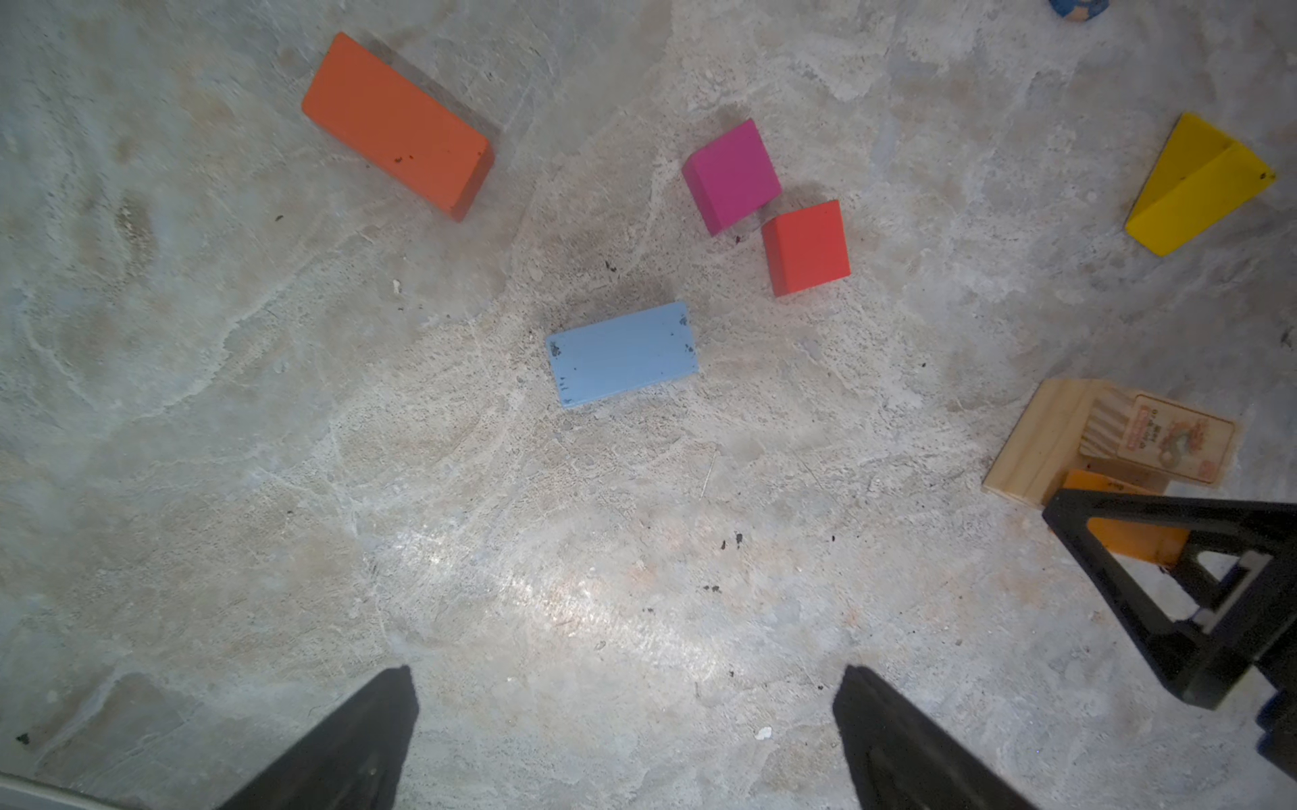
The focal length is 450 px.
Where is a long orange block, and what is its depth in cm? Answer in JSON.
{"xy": [397, 127], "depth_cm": 16.7}
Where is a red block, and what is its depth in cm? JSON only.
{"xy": [808, 245], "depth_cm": 19.2}
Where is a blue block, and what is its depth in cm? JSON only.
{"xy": [623, 355], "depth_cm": 18.9}
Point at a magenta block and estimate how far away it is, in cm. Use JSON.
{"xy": [733, 176], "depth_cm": 18.4}
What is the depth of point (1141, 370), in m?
0.239
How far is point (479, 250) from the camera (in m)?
0.190
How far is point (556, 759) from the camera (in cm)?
22.8
